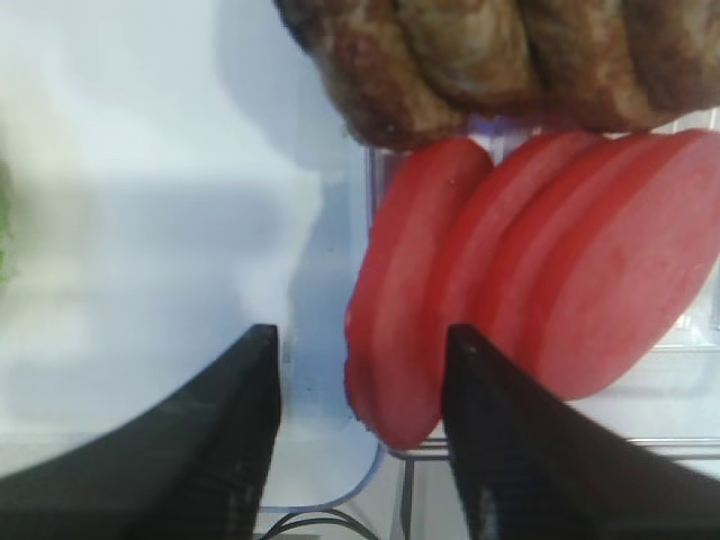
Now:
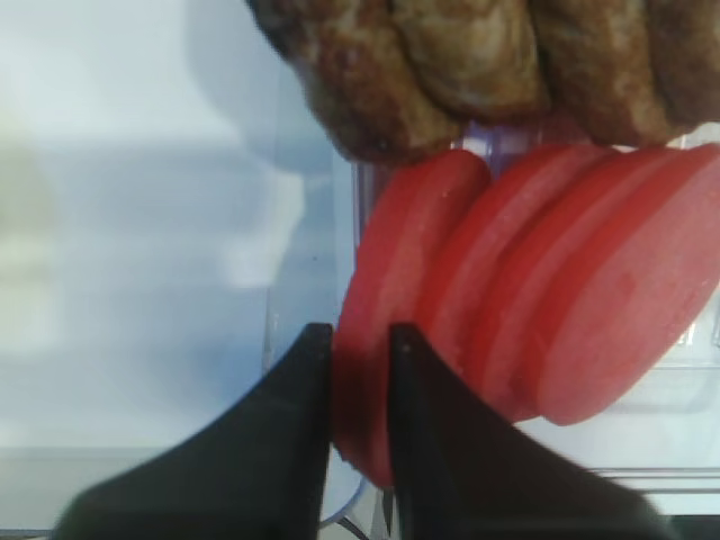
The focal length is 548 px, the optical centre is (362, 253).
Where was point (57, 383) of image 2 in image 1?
[94, 369]
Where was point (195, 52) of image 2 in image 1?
[222, 59]
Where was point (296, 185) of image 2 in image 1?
[314, 181]
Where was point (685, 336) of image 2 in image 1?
[683, 320]
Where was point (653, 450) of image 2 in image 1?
[658, 434]
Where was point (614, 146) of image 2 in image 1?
[605, 134]
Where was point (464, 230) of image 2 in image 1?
[466, 209]
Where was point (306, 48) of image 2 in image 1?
[323, 40]
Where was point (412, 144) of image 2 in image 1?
[416, 128]
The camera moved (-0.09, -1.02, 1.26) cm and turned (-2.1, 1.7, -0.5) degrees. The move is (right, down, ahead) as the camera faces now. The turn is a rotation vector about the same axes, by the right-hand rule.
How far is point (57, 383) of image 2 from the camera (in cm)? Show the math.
Match in image 1: (94, 369)
Lens distortion: small
Without the rotation = (94, 369) rotated by (2.1, -1.7, 0.5) degrees = (75, 347)
Shift in y = 347 - 383 = -36 px
Pixels from centre = 347 - 253 = 94 px
Depth = (focal length * move down - pixels from centre * move ahead) / shift = (548 * (-1.02) - 94 * 1.26) / (-36) = (-558.96 - 118.44) / (-36) = -677.4 / (-36) = 18.8 cm
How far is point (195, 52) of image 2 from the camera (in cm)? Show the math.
Match in image 1: (222, 59)
Lens distortion: small
Without the rotation = (222, 59) rotated by (2.1, -1.7, 0.5) degrees = (204, 33)
Shift in y = 33 - 52 = -19 px
Pixels from centre = 33 - 253 = -220 px
Depth = (focal length * move down - pixels from centre * move ahead) / shift = (548 * (-1.02) - (-220) * 1.26) / (-19) = (-558.96 - (-277.2)) / (-19) = -281.76 / (-19) = 14.8 cm
